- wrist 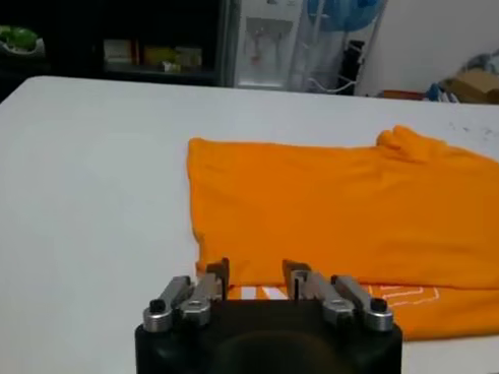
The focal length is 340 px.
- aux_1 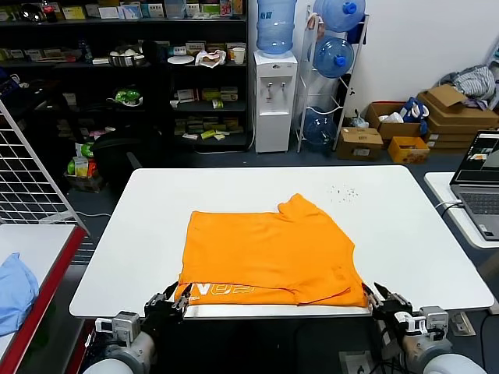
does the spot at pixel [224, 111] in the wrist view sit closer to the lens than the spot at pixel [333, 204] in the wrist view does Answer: No.
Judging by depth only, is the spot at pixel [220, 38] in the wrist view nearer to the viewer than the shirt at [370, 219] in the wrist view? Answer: No.
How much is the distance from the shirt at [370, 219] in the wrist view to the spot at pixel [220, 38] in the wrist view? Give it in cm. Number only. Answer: 152.7
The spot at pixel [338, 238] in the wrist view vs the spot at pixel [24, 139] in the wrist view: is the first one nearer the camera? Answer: Yes.
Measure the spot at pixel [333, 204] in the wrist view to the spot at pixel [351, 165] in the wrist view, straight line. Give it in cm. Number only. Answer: 10.7
